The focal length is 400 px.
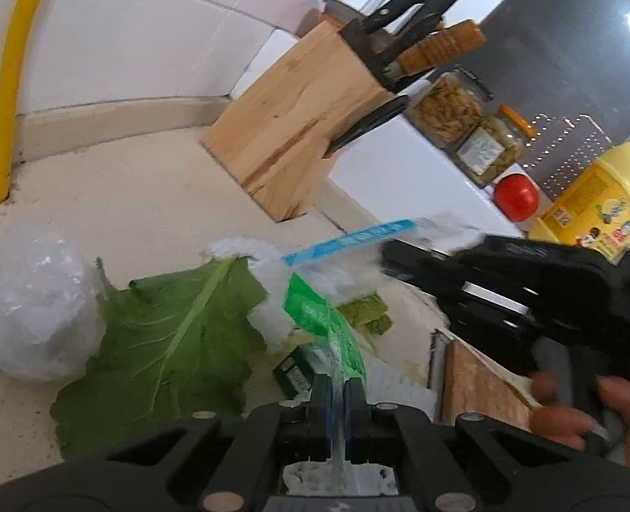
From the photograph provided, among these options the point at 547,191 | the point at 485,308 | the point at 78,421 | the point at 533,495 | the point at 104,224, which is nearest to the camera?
the point at 533,495

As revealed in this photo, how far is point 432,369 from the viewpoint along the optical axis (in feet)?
1.43

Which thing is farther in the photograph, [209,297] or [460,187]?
[460,187]

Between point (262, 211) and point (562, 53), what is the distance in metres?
0.54

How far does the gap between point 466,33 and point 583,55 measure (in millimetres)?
367

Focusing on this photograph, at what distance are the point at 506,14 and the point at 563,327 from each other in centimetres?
54.4

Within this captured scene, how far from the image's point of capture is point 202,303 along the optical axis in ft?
0.89

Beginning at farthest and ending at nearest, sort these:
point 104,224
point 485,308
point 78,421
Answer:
point 104,224, point 485,308, point 78,421

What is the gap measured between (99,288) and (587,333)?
0.955 feet

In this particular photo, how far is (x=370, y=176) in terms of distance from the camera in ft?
1.76

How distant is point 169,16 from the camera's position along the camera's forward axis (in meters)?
0.32

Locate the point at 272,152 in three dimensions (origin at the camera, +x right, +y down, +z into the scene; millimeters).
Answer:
(-48, -117, 438)

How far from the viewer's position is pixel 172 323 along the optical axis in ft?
0.84

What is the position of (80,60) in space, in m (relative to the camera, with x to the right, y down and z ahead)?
(-0.199, -0.169, 0.263)

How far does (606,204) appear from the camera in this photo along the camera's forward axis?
1.398 ft

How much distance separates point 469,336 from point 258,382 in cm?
15.8

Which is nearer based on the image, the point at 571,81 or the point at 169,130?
the point at 169,130

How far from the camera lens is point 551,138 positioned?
548 mm

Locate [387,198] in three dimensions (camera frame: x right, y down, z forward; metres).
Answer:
(0.099, -0.080, 0.541)

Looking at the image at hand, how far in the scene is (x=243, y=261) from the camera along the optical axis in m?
0.29

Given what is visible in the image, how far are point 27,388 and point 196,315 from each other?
0.13 m

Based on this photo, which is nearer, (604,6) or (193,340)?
(193,340)

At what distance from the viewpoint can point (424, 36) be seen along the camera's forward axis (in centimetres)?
35.0
